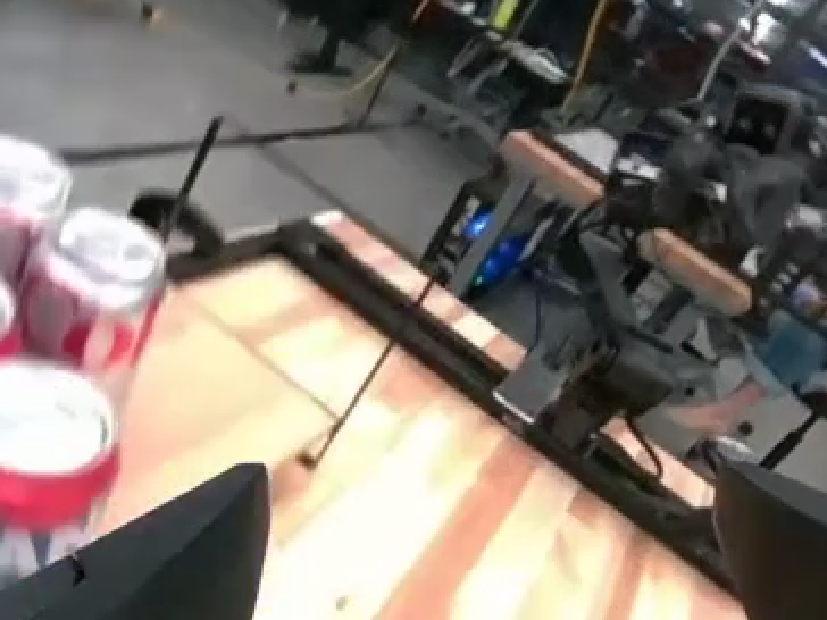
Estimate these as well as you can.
Query: My fingers vs the silver-and-red cola can at (17, 462): how far apart, left to right? Use a full sentence.
Result: For the fingers to line up with the silver-and-red cola can at (17, 462), the hand should shift 146 millimeters to the left.
Query: What's the forward offset of the silver-and-red cola can at (17, 462) from the fingertips along the tool axis? Use a full sentence.
Result: Along the gripper's pointing direction, the silver-and-red cola can at (17, 462) lies ahead of the fingertips by 121 millimeters.
